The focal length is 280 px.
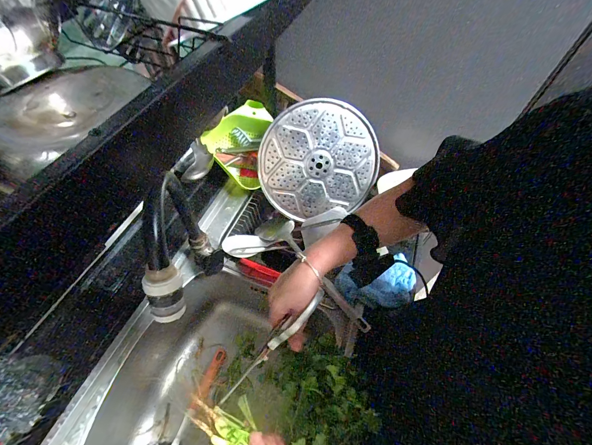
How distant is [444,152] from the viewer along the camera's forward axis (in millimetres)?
398

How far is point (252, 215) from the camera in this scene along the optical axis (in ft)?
2.405

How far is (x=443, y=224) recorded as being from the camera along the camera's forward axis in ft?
1.446

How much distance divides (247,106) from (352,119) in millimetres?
258

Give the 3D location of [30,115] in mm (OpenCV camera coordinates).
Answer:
(-205, -83, 212)

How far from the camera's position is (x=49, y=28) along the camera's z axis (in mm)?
235

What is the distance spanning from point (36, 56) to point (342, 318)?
57.2 centimetres

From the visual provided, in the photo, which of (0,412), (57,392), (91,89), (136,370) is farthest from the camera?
(136,370)

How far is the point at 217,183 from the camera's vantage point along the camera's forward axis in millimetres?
760

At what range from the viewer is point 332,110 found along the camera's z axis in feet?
2.177

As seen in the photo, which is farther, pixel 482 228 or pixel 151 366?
pixel 151 366

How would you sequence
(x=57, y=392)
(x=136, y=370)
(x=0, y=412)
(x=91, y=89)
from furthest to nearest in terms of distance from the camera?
(x=136, y=370) > (x=57, y=392) > (x=0, y=412) > (x=91, y=89)

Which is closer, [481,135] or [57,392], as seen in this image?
[57,392]

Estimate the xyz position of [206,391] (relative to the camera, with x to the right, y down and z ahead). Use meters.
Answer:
(-0.210, 0.394, 0.655)

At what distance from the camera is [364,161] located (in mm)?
707

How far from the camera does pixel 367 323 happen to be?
21.96 inches

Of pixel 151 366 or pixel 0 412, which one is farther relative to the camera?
pixel 151 366

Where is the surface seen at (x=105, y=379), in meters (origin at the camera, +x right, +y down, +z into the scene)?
(-0.339, 0.278, 0.493)

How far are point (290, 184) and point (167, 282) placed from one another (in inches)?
17.25

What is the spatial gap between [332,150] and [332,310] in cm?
37.5

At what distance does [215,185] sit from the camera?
29.73 inches

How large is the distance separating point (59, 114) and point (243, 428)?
40.4 centimetres

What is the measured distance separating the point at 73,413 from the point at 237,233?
17.10 inches
